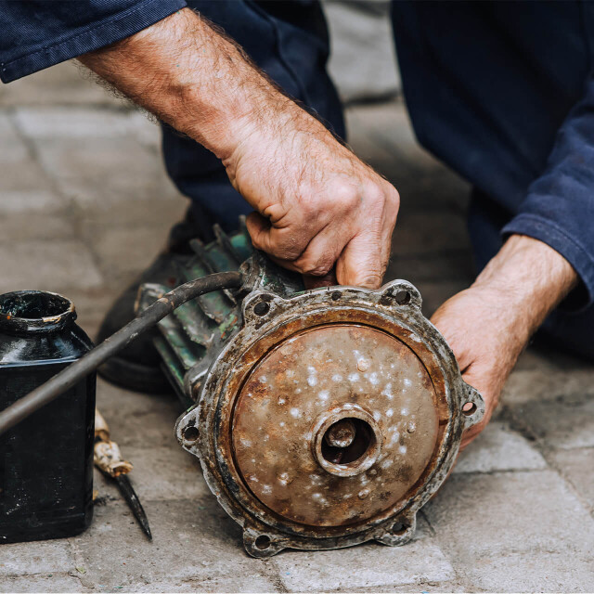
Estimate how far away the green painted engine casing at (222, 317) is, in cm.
119.2
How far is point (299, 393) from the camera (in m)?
1.101
